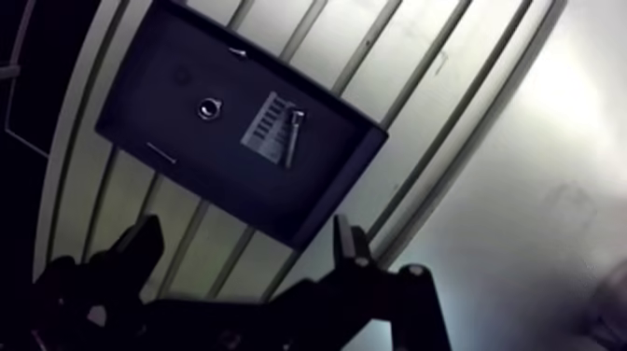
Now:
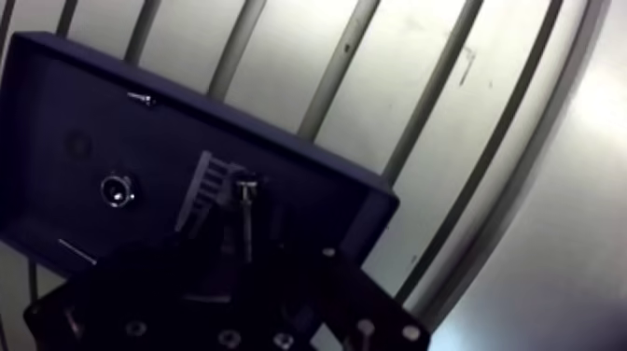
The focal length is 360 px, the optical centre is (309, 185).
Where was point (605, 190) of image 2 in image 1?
[541, 164]
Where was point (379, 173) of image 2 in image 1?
[378, 121]
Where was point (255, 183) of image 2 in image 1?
[302, 113]
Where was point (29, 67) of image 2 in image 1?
[157, 19]
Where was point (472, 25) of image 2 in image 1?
[448, 38]
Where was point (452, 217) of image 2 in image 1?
[424, 162]
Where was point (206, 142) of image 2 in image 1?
[274, 86]
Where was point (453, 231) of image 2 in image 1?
[424, 172]
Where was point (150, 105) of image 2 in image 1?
[243, 58]
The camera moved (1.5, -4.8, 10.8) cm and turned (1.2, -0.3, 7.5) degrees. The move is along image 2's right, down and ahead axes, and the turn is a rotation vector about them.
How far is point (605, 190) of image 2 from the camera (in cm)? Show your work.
Same point in image 1: (541, 164)
Lens distortion: too large to triangulate
Depth ≈ 19.0 cm
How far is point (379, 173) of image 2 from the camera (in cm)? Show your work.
Same point in image 1: (378, 121)
Lens distortion: small
Corrected for the turn = (378, 121) rotated by (-1.2, 0.3, -7.5) degrees = (371, 120)
Parallax in y = 120 - 173 = -53 px
Pixels from centre = 120 - 185 = -65 px
Depth = (focal length × move down - pixels from centre × move ahead) / parallax = (360 × (-4.8) - (-65) × 10.8) / (-53) = (-1728 - (-702)) / (-53) = -1026 / (-53) = 19.4 cm
